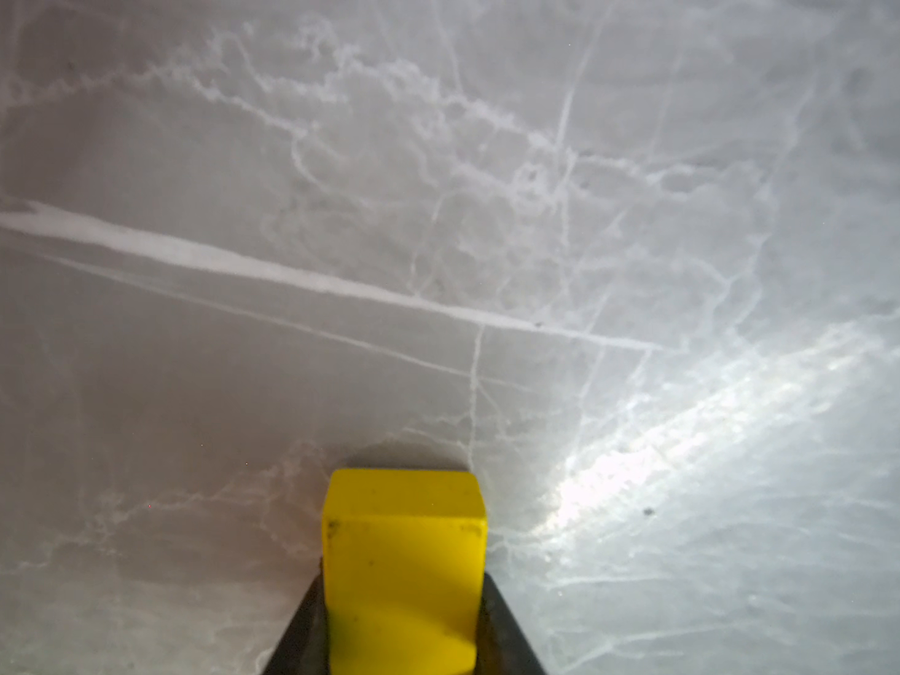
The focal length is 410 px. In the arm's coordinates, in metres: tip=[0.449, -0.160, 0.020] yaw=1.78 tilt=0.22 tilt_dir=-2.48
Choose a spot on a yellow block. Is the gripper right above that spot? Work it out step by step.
Yellow block: at (402, 542)
Where the gripper would land: (405, 596)
Gap right in the picture ≈ 0.001 m
Gap up in the picture ≈ 0.022 m
Picture right, in the arm's axes = (cos(yaw), sin(yaw)) = (cos(1.78), sin(1.78)) = (-0.208, 0.978)
Picture up, in the arm's axes = (-sin(yaw), cos(yaw)) = (-0.978, -0.208)
Move = gap right * picture right + gap up * picture up = 0.001 * (-0.208, 0.978) + 0.022 * (-0.978, -0.208) = (-0.022, -0.004) m
New position = tip + move = (0.449, -0.160) + (-0.022, -0.004) = (0.427, -0.164) m
Distance to move = sqrt((-0.022)^2 + (-0.004)^2) = 0.022 m
Lined up (within 0.02 m)? 0.022 >= 0.02, so no
